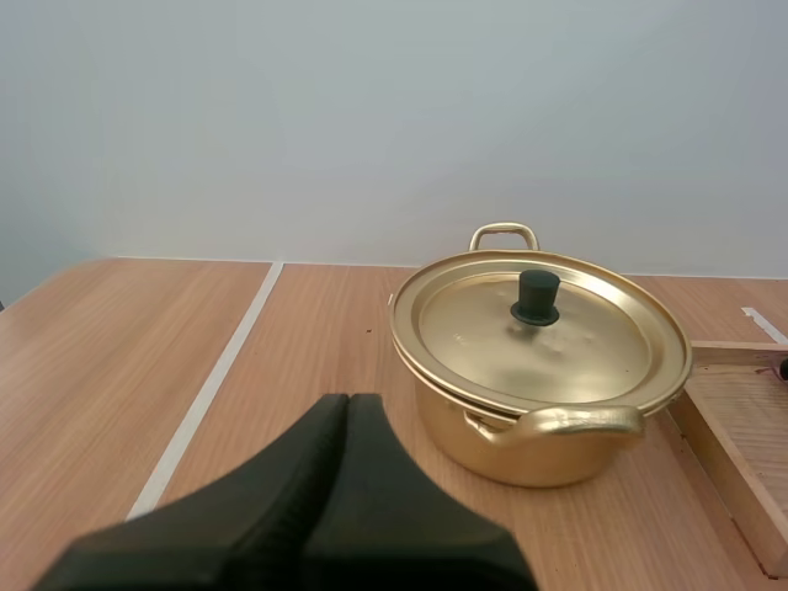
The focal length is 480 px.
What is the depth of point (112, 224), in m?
0.493
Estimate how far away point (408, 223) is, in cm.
47.7
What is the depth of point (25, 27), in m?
0.400
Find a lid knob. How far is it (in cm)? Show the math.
Position in the image: (534, 308)
Edges: (534, 325), (536, 270)
Apparent size = √((536 - 534)² + (325 - 270)²) = 55 px
Physical size ≈ 3.2 cm
Distance = focal length × physical size / apparent size = 480 × 3.2 / 55 = 27.9 cm
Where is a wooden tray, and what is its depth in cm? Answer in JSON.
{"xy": [731, 415], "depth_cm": 30.7}
